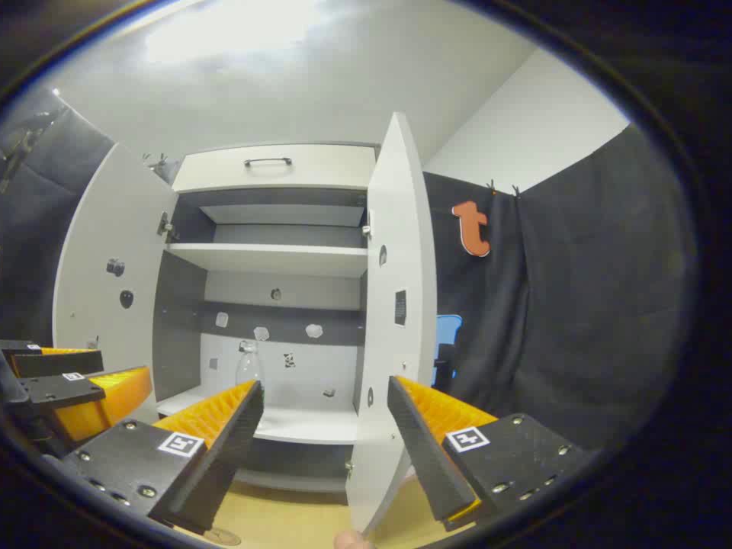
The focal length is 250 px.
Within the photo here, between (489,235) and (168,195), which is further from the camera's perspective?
(489,235)

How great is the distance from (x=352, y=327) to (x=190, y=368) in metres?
0.518

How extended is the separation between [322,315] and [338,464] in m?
0.527

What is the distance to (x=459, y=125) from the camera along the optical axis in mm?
1586

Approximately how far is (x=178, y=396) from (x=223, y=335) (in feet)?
0.865

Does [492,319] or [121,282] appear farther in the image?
[492,319]

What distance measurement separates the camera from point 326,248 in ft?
1.529

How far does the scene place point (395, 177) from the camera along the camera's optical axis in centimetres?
31.0

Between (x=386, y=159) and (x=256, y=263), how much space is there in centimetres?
42.2

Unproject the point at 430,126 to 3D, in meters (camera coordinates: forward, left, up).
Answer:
(1.656, -0.604, 1.380)

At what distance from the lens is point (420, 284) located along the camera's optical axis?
8.98 inches

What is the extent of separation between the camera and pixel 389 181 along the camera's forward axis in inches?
13.54

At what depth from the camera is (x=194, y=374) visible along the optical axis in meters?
0.542

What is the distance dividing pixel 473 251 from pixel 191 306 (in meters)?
1.007

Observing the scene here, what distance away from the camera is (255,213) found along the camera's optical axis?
2.025ft

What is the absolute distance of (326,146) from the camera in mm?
534

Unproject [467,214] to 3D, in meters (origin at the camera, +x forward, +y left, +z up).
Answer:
(0.945, -0.437, 0.281)

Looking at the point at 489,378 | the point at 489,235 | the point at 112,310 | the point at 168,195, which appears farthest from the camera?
the point at 489,235

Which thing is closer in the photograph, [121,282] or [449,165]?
[121,282]

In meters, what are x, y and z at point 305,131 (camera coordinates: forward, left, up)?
(1.661, 0.438, 1.352)

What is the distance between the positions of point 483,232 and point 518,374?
691 millimetres

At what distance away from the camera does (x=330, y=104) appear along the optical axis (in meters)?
1.384

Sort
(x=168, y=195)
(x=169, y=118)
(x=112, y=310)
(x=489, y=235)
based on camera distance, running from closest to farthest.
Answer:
(x=112, y=310) < (x=168, y=195) < (x=489, y=235) < (x=169, y=118)
